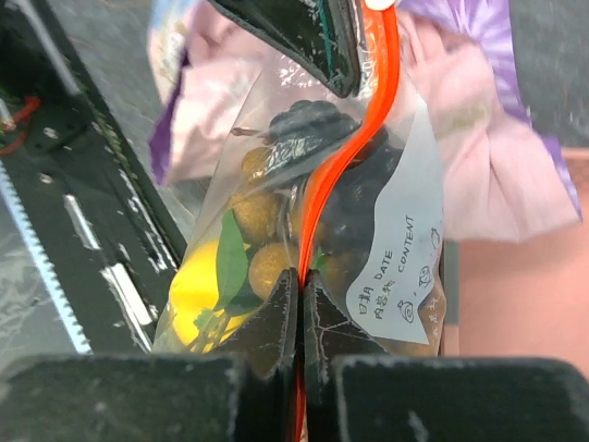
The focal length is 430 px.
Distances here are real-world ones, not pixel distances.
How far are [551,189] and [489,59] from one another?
0.197 m

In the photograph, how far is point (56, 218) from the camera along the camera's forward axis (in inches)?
18.17

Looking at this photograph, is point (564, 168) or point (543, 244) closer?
point (564, 168)

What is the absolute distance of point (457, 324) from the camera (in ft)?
1.034

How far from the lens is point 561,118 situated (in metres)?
0.426

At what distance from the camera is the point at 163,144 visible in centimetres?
40.9

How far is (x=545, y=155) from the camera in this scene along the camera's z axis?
1.021 feet

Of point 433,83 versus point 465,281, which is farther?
point 433,83

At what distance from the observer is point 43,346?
43.3 cm

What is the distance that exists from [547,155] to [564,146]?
0.454 ft

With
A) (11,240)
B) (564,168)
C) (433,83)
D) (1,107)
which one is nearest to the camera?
(564,168)

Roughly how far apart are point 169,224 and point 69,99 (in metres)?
0.198

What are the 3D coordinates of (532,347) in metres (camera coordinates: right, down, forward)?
(0.217, 0.116, 0.376)

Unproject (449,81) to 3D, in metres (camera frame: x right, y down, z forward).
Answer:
(0.156, -0.141, 0.426)

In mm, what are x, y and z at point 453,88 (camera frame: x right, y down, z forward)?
(161, -134, 425)

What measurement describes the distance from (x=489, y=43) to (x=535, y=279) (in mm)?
252

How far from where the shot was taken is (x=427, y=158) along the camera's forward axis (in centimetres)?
18.2

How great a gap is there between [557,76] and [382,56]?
372 mm

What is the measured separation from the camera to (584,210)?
39.9 cm

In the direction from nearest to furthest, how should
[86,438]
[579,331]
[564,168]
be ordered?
[86,438] < [564,168] < [579,331]

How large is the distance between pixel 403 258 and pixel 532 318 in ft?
0.921

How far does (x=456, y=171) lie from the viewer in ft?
1.064

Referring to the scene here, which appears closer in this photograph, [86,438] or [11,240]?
[86,438]
